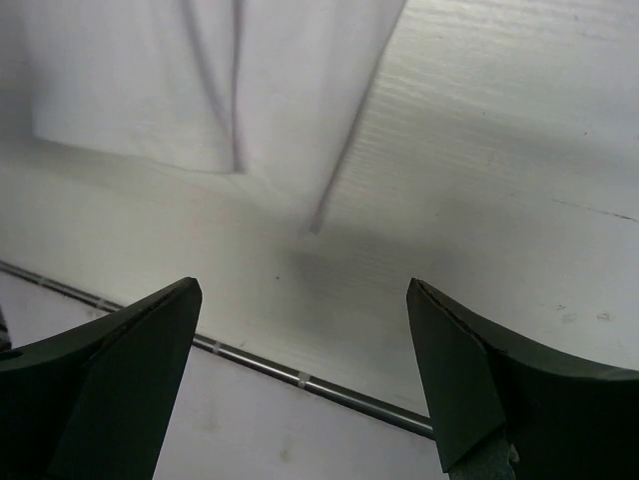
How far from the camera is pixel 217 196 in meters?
0.218

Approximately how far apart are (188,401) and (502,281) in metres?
0.247

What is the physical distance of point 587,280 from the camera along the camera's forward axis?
0.598 ft

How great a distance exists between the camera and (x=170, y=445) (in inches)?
13.45

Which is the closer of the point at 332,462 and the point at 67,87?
the point at 67,87

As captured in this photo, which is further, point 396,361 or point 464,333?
point 396,361

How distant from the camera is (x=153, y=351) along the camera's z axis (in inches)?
4.27

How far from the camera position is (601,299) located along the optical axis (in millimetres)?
184

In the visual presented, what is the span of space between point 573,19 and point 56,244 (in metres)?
0.319

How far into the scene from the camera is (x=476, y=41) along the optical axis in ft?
0.503

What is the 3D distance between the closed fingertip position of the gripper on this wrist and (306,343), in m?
0.109

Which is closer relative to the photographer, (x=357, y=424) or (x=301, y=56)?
(x=301, y=56)

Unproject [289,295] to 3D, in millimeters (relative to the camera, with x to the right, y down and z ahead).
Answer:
(-18, 30, 235)

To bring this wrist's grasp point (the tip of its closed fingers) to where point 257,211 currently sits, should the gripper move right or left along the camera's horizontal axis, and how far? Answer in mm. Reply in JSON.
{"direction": "left", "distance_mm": 28}

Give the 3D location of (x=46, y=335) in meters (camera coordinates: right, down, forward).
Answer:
(-0.226, 0.074, 0.319)

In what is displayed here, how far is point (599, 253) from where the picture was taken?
6.91 inches

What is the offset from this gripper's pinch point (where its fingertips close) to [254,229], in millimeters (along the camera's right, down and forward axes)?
(-31, -26, 72)

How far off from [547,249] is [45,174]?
11.54 inches

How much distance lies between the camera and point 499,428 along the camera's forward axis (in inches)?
3.02

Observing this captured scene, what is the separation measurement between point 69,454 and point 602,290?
212mm

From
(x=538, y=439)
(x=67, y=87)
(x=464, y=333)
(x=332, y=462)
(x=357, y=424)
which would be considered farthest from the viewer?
(x=332, y=462)

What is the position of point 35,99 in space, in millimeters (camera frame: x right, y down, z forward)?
(-164, -84, 223)

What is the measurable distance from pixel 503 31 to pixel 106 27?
184 millimetres

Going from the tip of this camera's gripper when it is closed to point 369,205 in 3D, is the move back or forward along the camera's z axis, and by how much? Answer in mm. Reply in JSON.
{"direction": "forward", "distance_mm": 47}

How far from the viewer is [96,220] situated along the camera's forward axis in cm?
25.2

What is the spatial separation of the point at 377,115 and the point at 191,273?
0.152 metres

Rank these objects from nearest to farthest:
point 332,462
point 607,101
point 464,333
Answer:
point 464,333 < point 607,101 < point 332,462
